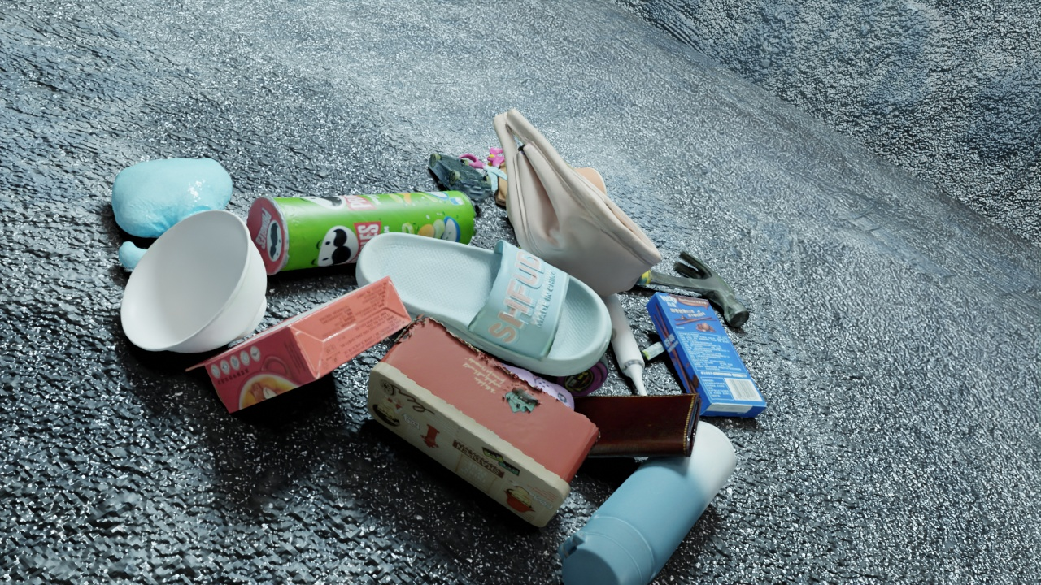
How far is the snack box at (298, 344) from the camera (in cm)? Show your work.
Opposite edges: (216, 392), (400, 302)
Real span parallel to the image plane ≈ 15.6 cm
Span in pixels = √((400 - 216)² + (392 - 302)²) = 205 px
Focal length ≈ 750 px
Depth = focal length · real span / span in pixels = 750 · 15.6 / 205 = 57.1 cm
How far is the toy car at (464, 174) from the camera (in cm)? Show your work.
Opposite edges: (428, 165), (493, 193)
Real span parallel to the image plane ≈ 9.1 cm
Span in pixels = √((493 - 428)² + (193 - 165)²) = 71 px
Depth = focal length · real span / span in pixels = 750 · 9.1 / 71 = 96.1 cm
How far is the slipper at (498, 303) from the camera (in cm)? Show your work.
Opposite edges: (371, 238), (603, 354)
Real span parallel to the image plane ≈ 23.7 cm
Span in pixels = √((603 - 371)² + (354 - 238)²) = 259 px
Depth = focal length · real span / span in pixels = 750 · 23.7 / 259 = 68.6 cm
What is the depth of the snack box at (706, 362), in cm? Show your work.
Opposite edges: (669, 293), (736, 416)
Real span parallel to the image plane ≈ 15.9 cm
Span in pixels = √((736 - 669)² + (416 - 293)²) = 140 px
Depth = focal length · real span / span in pixels = 750 · 15.9 / 140 = 85.2 cm
